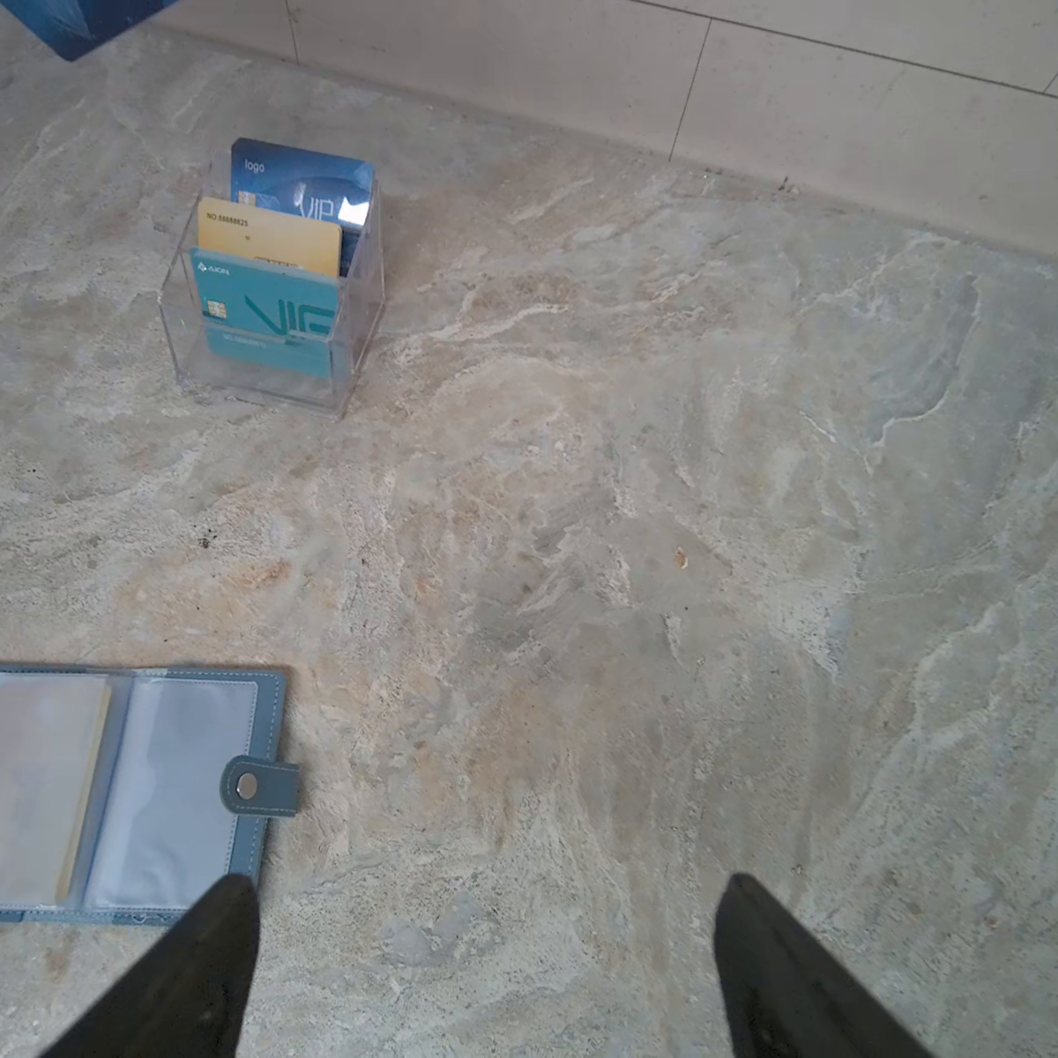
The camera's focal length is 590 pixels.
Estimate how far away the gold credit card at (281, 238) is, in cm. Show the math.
Real size ≈ 8.5 cm
Edge pixels: (199, 221), (339, 251)
Size in the image = √((339 - 199)² + (251 - 221)²) = 143 px
Distance from the camera = focal length × real size / size in the image = 590 × 8.5 / 143 = 35.1 cm
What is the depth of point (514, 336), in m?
0.390
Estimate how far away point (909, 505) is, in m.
0.347
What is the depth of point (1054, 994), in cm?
25.8
